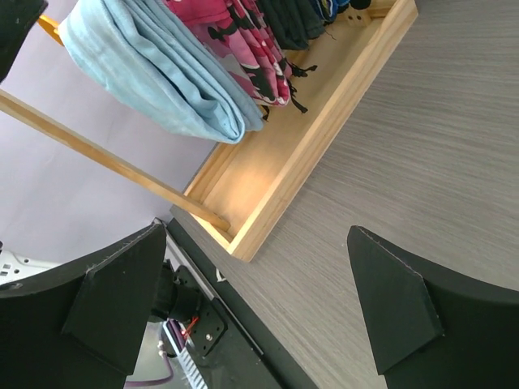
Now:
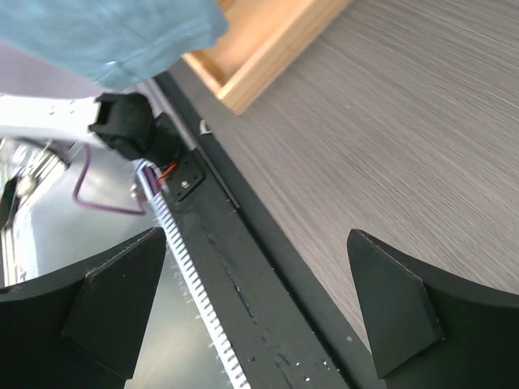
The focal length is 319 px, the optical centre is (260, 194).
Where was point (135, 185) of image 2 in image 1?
[161, 342]
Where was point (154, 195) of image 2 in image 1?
[180, 351]
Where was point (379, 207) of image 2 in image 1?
hidden
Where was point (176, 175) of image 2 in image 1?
[199, 328]
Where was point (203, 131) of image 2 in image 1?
[219, 279]
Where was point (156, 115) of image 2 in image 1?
[175, 268]
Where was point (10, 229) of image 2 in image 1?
out of view
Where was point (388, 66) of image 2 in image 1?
[368, 205]
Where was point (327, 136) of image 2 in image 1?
[330, 274]
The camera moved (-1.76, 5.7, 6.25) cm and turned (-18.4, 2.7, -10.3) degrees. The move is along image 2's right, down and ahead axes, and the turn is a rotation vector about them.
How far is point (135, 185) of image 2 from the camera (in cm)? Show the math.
In image 1: (161, 342)
Lens distortion: small
With the camera's turn undone = (161, 342) rotated by (18.4, -2.7, 10.3) degrees = (138, 213)
Disparity in y = 213 - 185 = 28 px
Pixels from centre = 213 - 194 = 19 px
Depth = (focal length * move down - pixels from centre * move ahead) / disparity = (319 * 5.7 - 19 * 6.25) / 28 = (1818.3 - 118.75) / 28 = 1699.55 / 28 = 60.7 cm
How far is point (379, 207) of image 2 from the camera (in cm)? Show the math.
In image 1: hidden, so can't triangulate
Estimated depth: about 36.6 cm
